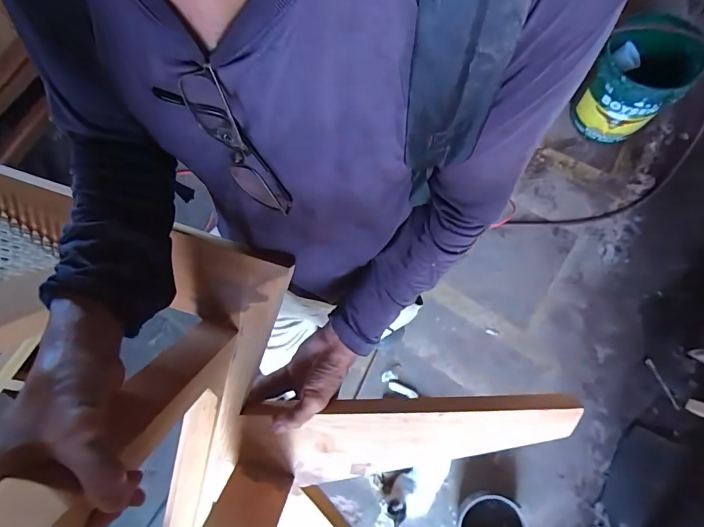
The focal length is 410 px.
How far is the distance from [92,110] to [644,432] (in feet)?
5.529

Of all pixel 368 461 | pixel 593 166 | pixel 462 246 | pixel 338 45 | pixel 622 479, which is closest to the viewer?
pixel 338 45

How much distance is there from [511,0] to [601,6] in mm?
48

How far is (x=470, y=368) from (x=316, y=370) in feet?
3.282

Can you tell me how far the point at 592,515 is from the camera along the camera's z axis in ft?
4.156

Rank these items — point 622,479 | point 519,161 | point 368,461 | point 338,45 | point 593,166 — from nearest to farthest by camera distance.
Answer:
point 338,45 < point 519,161 < point 368,461 < point 622,479 < point 593,166

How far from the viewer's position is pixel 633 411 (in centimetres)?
129.8

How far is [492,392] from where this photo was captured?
131.5cm

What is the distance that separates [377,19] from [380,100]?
0.045 metres

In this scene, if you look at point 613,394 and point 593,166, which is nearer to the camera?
point 613,394

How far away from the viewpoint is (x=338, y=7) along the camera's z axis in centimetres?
20.7

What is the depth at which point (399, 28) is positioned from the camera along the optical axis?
214 millimetres

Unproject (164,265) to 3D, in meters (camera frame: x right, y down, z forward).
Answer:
(-0.179, 0.002, 0.388)

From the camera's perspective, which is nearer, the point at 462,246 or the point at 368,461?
the point at 462,246

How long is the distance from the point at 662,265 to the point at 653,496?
75.8 cm

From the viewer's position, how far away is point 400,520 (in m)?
1.231

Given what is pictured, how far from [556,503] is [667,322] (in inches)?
28.11

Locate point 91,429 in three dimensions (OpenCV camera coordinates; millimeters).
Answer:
(-165, 105, 258)

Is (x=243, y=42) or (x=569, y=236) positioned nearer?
(x=243, y=42)

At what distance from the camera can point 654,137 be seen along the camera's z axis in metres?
1.564

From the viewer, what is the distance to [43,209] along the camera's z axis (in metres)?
0.499

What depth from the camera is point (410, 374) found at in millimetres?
1383

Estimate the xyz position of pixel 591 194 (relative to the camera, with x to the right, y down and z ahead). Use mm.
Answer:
(894, -257, 1524)
